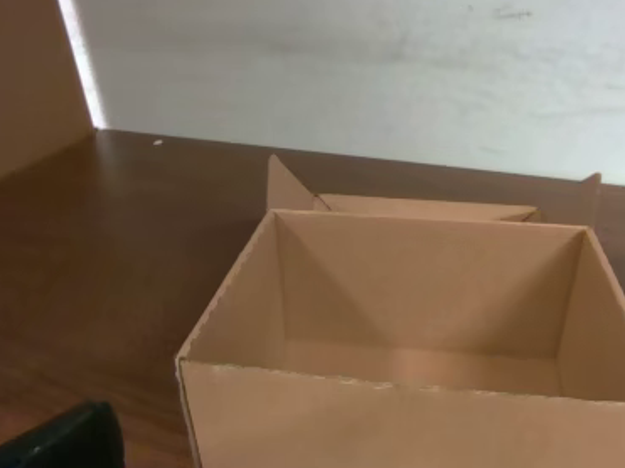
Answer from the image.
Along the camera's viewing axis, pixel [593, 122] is 54 cm out.
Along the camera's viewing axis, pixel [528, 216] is 48 cm out.
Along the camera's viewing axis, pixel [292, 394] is 23 cm out.
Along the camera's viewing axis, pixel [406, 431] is 22 cm out.
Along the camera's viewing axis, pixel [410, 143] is 63 cm out.
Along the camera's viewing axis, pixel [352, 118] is 64 cm out.
